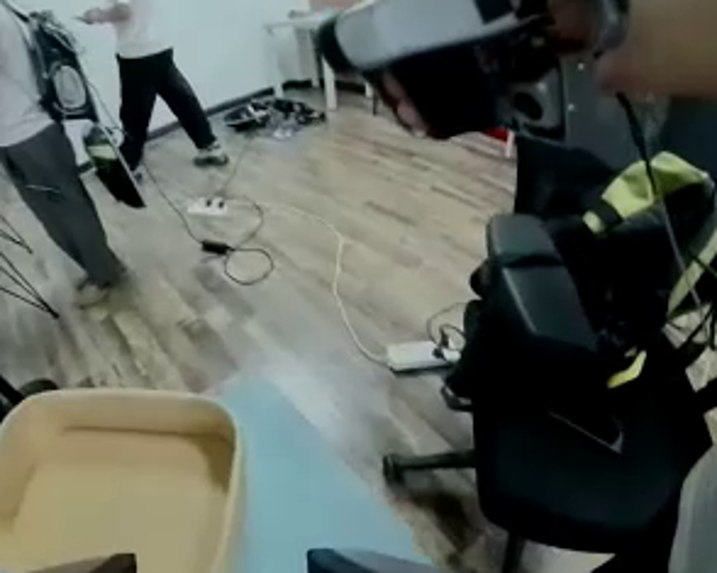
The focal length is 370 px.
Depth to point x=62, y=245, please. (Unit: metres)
1.24
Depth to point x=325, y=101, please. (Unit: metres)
3.38
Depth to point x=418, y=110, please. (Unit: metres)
0.21
